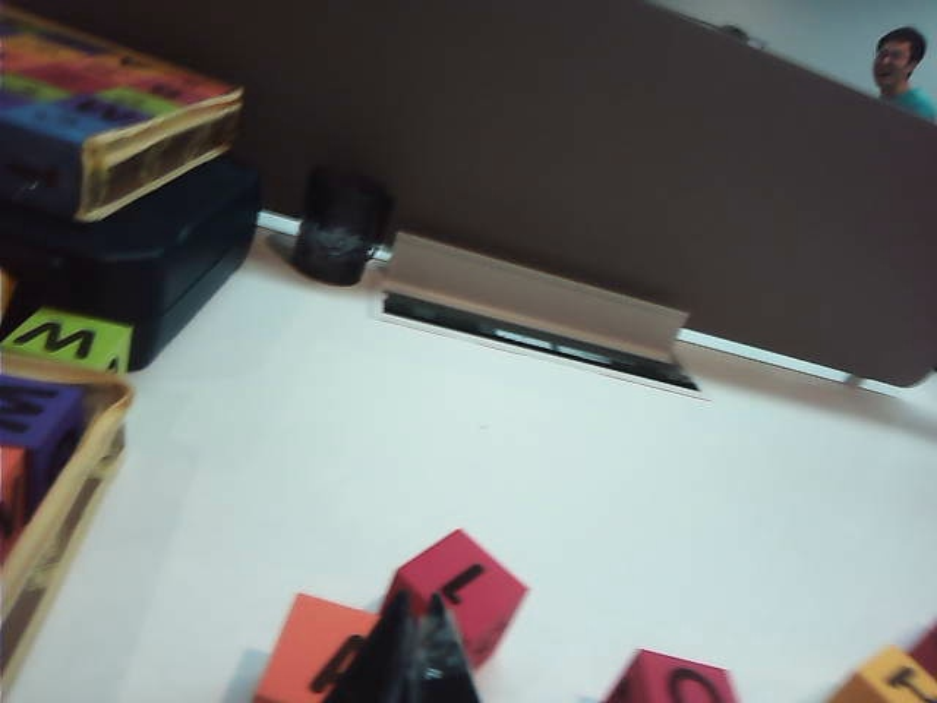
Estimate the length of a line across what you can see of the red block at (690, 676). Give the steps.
Physical size: about 5.3 cm
Endpoints: (624, 676), (728, 676)
Size in the image = 728 - 624 = 104 px
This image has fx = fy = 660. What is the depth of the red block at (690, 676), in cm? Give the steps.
Distance = focal length * physical size / size in the image = 660 * 5.3 / 104 = 33.6 cm
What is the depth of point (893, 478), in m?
0.741
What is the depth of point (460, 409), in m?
0.573
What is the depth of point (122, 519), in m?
0.366
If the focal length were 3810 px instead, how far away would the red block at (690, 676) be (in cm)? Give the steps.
Distance = focal length * physical size / size in the image = 3810 * 5.3 / 104 = 194.2 cm
